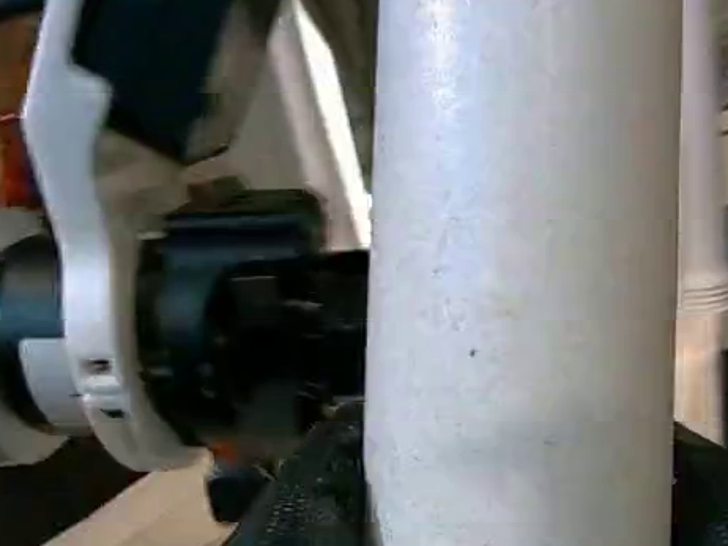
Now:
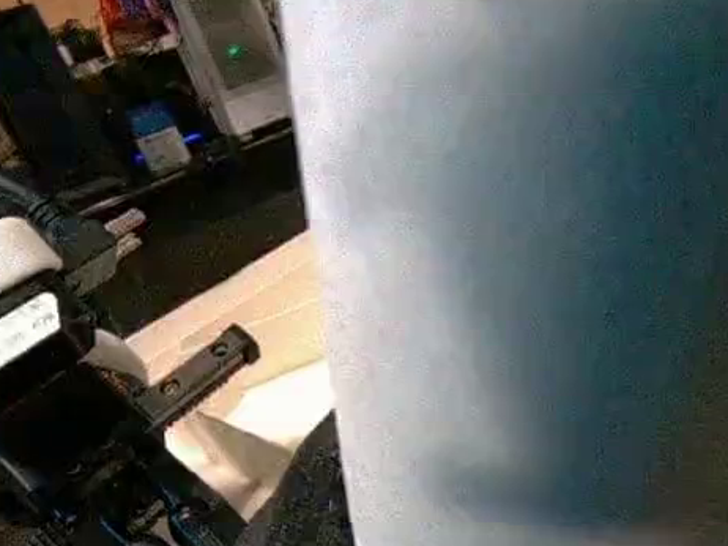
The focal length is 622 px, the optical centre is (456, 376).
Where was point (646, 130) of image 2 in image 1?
out of view
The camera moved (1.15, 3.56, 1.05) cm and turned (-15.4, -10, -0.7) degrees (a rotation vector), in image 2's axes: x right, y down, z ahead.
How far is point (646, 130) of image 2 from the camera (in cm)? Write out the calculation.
In image 1: out of view, so can't triangulate
Depth ≈ 3.5 cm
